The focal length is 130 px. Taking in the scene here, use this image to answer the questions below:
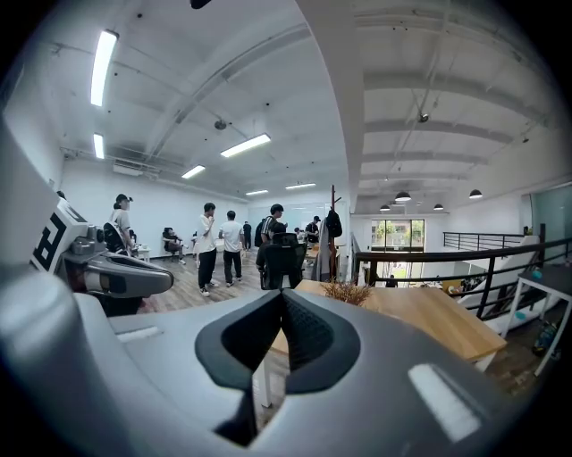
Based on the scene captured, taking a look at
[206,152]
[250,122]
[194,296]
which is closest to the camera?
[194,296]

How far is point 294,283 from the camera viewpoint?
155.3 centimetres

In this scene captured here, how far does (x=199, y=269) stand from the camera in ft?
7.355

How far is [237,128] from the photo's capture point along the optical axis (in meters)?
2.839

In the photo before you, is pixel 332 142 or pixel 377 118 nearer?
pixel 377 118

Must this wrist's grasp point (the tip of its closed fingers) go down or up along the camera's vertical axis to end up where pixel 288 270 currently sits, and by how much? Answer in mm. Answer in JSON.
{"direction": "down", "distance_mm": 491}

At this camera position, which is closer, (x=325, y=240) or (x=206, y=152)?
(x=325, y=240)

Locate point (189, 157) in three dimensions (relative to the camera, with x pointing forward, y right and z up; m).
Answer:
(3.903, -3.319, 2.361)

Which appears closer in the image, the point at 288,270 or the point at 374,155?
the point at 288,270

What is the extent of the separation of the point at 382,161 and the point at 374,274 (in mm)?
4408

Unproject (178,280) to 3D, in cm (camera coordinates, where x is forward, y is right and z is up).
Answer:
(256.3, -248.8, -131.8)

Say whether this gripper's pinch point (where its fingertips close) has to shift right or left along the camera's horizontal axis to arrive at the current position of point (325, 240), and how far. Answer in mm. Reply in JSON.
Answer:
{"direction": "right", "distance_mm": 470}

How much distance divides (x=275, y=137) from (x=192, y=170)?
255.0 cm

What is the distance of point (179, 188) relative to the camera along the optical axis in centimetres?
461.6

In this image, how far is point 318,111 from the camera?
2.350 metres

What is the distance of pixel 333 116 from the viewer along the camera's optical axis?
2478 millimetres

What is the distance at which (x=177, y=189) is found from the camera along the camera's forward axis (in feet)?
14.948

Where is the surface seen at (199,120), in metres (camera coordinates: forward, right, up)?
(2.386, -1.974, 2.422)

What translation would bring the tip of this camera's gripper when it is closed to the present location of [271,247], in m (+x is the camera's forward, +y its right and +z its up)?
(1.446, -0.147, -0.215)

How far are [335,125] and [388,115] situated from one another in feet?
4.243

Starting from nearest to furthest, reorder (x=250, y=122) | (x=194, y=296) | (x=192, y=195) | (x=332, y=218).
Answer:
(x=332, y=218) < (x=194, y=296) < (x=250, y=122) < (x=192, y=195)

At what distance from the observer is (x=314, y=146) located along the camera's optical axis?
12.301 ft

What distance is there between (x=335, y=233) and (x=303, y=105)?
8.739 ft

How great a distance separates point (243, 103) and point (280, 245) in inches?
111.47

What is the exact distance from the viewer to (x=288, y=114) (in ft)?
8.191

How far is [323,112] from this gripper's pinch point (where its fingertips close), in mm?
3488

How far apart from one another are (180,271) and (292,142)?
15.962 ft
